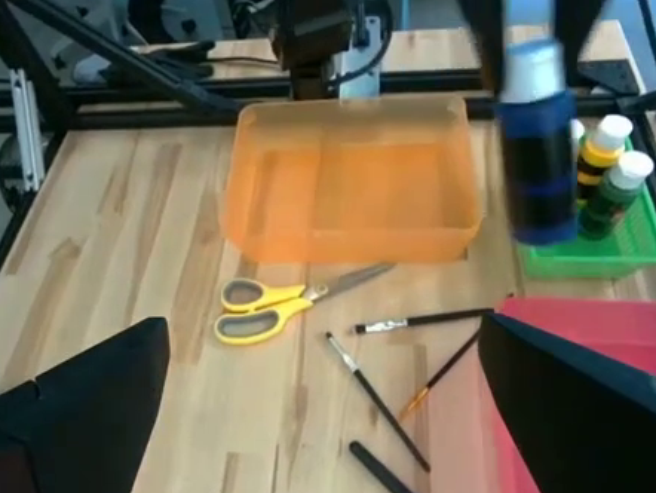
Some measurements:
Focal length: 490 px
For the yellow scissors versus the blue paint bottle in the camera frame, the vertical direction is down.
Pushing the green basket at pixel x=634, y=248 to the blue paint bottle moves it, in depth from the camera, closer
In the camera's frame, moving the yellow scissors at pixel x=260, y=306 to where the orange bin at pixel x=353, y=186 is takes 4 inches right, 5 inches up and 3 inches forward.
From the camera's view, relative to the green basket at pixel x=634, y=248, the orange bin at pixel x=353, y=186 is on the left.
